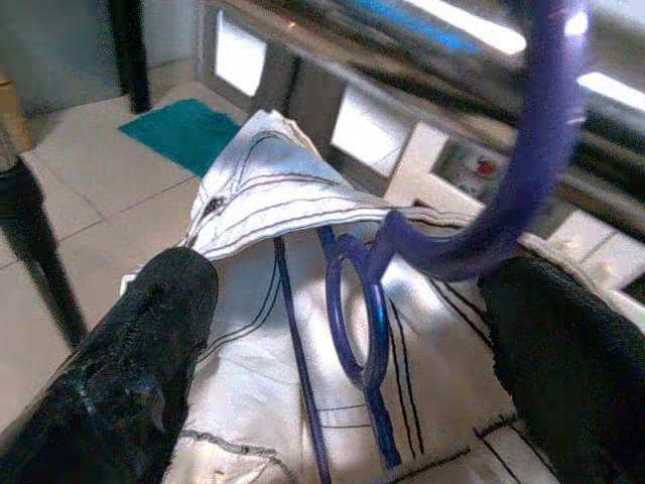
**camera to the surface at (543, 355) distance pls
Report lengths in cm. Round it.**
7

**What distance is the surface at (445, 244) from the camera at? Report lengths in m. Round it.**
0.08

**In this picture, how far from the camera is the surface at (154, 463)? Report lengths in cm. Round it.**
6

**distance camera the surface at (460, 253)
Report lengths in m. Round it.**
0.08

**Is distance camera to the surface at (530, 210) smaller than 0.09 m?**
Yep

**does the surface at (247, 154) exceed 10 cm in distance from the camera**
Yep

